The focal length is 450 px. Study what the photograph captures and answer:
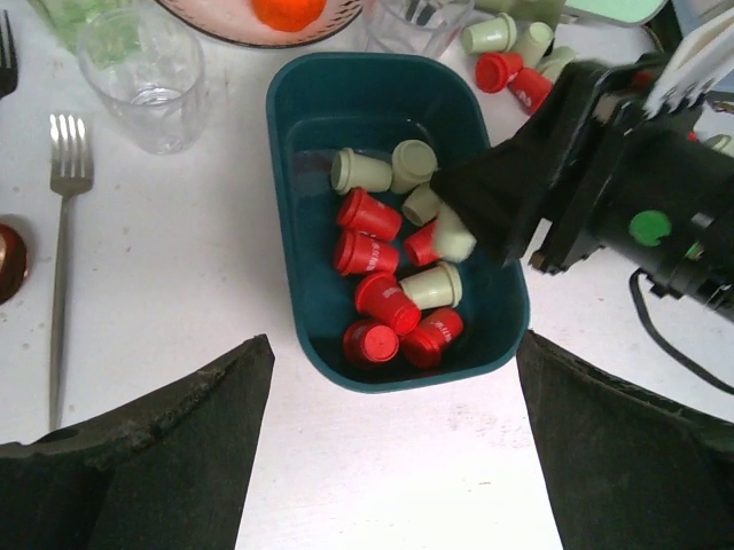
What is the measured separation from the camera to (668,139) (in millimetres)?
192

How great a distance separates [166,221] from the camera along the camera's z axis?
331mm

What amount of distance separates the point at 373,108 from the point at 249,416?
316mm

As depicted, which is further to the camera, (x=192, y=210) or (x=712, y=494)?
(x=192, y=210)

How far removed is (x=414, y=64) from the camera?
0.345 metres

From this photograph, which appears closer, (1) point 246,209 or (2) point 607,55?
(1) point 246,209

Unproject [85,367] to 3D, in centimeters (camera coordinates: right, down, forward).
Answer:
(-18.7, 6.0, 29.5)

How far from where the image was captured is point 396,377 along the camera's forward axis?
1.052 feet

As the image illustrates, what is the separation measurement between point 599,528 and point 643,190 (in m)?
0.147

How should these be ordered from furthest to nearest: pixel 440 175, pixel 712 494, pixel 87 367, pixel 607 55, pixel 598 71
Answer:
pixel 607 55
pixel 87 367
pixel 440 175
pixel 598 71
pixel 712 494

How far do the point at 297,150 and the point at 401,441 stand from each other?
0.797ft

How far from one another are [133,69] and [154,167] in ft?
0.234

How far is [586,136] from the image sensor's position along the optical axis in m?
0.187

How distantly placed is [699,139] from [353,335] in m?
0.461

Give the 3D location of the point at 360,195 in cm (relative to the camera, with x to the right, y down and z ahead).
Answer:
(-0.5, -6.1, 33.6)

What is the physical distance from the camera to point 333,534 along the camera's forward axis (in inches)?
12.08

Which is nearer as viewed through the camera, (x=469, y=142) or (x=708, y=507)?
(x=708, y=507)

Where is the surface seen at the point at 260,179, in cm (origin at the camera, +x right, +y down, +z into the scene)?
(-8.5, -7.8, 35.7)

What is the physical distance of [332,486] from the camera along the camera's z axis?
31.4 cm

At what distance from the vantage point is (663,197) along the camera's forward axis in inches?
7.19

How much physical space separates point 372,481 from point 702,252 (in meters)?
0.250

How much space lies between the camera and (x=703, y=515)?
62 millimetres

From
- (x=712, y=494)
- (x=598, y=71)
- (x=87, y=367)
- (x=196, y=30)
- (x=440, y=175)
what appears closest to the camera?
(x=712, y=494)
